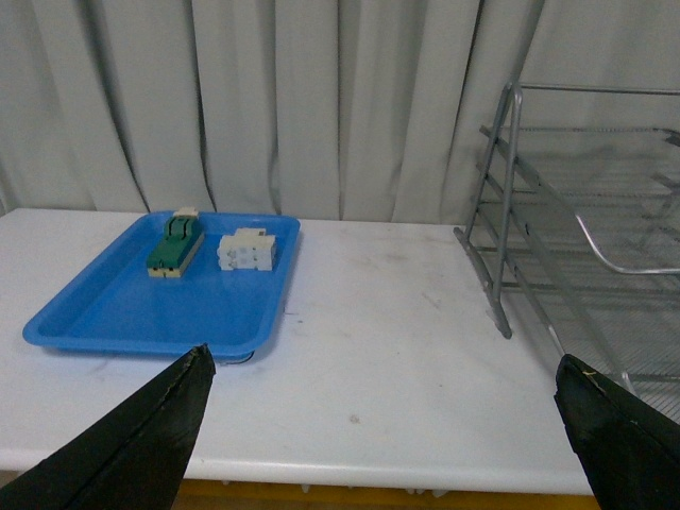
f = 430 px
1. Holding the camera still, in which sideways direction must the green terminal block at (168, 260) be moved to be centred in the image?
Right.
2. is the green terminal block at (168, 260) less than 10 centimeters across
Answer yes or no.
Yes.
3. Which direction must the blue tray at (114, 308) be moved, horizontally, to be centred in the photograph?
Right.
